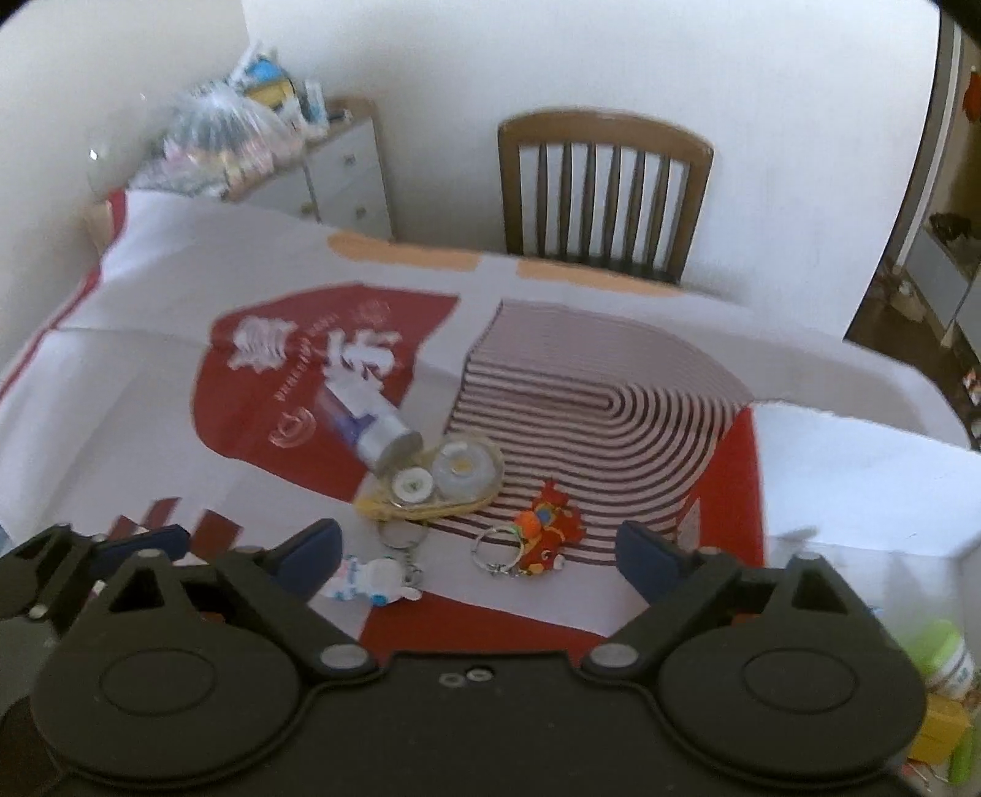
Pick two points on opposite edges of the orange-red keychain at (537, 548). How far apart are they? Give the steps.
Actual span ~ 3.5 cm
Endpoints: (514, 520), (554, 569)
Apparent span = sqrt((554 - 514)**2 + (569 - 520)**2) = 63 px
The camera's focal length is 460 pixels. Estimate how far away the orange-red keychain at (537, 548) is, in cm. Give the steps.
Distance from the camera = focal length * actual span / apparent span = 460 * 3.5 / 63 = 25.6 cm
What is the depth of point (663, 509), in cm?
25.5
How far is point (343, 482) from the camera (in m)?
0.28
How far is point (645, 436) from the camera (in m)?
0.29
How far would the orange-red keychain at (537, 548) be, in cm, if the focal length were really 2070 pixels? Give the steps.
Distance from the camera = focal length * actual span / apparent span = 2070 * 3.5 / 63 = 115.0 cm
